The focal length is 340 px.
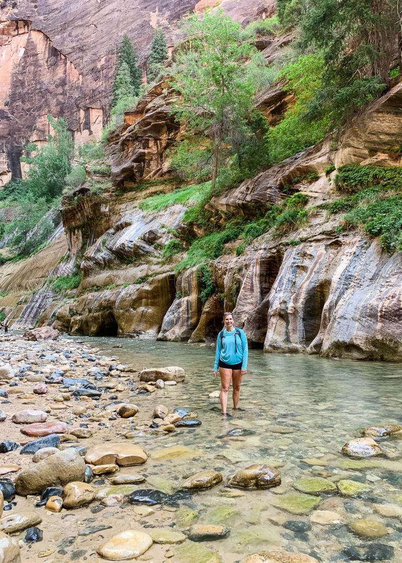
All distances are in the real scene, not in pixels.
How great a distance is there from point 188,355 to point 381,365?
597cm

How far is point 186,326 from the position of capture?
1720 cm

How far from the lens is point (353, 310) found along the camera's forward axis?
874 cm

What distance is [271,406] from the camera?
5.02 m

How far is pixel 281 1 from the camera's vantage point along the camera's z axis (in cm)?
2798

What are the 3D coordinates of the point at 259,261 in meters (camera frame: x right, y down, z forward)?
(2.35, -0.79, 13.79)

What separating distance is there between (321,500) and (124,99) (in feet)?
153

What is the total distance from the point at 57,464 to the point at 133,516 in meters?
0.85

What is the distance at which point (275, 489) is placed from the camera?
103 inches

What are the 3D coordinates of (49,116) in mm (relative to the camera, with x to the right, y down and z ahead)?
(-25613, -27921, 58094)

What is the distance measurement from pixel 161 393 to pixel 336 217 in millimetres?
8914

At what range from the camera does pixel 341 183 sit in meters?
12.6

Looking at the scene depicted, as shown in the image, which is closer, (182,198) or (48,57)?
(182,198)

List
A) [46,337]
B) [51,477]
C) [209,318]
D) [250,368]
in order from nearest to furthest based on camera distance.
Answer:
[51,477] → [250,368] → [209,318] → [46,337]

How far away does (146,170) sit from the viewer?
32.1 meters

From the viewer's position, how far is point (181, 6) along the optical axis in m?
57.6

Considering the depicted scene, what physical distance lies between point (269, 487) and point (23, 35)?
88427mm

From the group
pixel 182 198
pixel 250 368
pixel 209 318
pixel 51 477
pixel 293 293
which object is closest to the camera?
pixel 51 477

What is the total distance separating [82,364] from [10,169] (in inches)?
2665

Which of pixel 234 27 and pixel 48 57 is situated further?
pixel 48 57

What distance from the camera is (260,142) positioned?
1941 cm

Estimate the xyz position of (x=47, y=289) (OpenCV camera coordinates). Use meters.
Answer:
(-15.36, 0.81, 34.25)

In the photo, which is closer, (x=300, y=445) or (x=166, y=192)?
(x=300, y=445)
